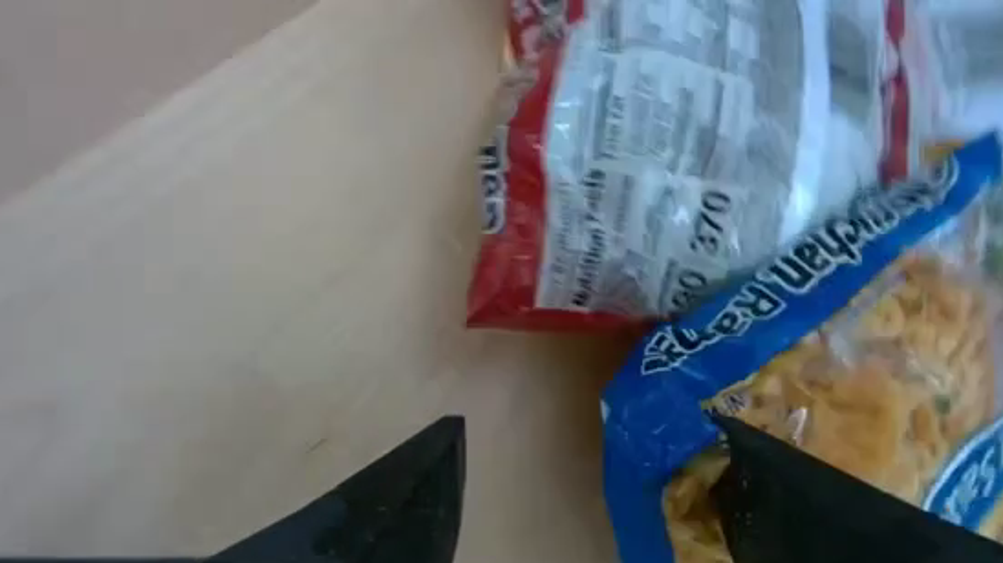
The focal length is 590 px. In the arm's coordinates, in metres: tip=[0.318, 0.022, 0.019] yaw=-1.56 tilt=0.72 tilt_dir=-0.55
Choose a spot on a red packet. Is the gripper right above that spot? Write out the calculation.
Red packet: pixel (674, 165)
Going straight down, the gripper lands at: (520, 447)
Error right in the picture ≈ 0.014 m
Error up in the picture ≈ 0.053 m
Picture right, in the arm's axes = (cos(yaw), sin(yaw)) = (cos(-1.56), sin(-1.56)) = (0.011, -1.000)
Picture up, in the arm's axes = (-sin(yaw), cos(yaw)) = (1.000, 0.011)
Move = error right × picture right + error up × picture up = 0.014 × (0.011, -1.000) + 0.053 × (1.000, 0.011) = (0.053, -0.013) m
New position = tip + move = (0.318, 0.022) + (0.053, -0.013) = (0.371, 0.009) m
Distance to move = √(0.053² + (-0.013)²) = 0.055 m
Lined up (within 0.02 m)? 0.055 ≥ 0.02, so no
